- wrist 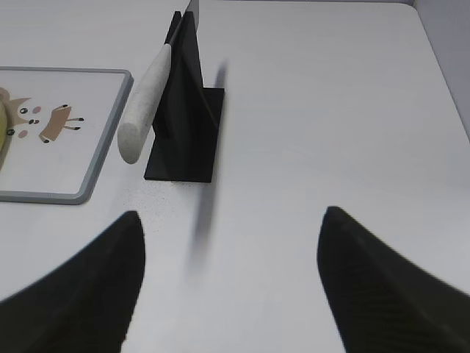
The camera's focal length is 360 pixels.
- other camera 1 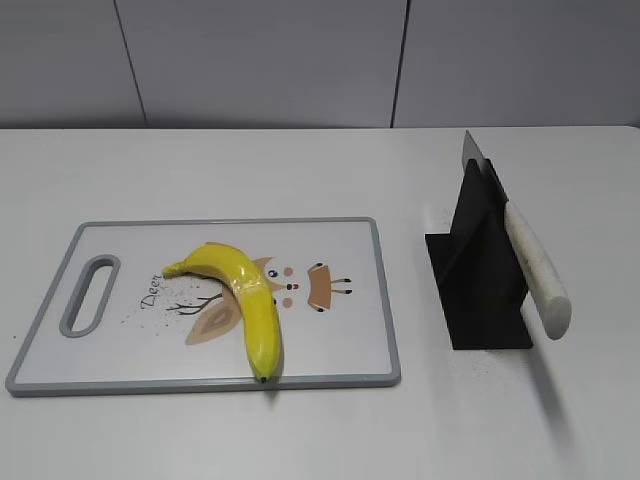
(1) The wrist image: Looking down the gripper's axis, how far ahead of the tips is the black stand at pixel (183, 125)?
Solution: Roughly 27.5 centimetres
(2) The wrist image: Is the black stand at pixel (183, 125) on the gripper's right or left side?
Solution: Left
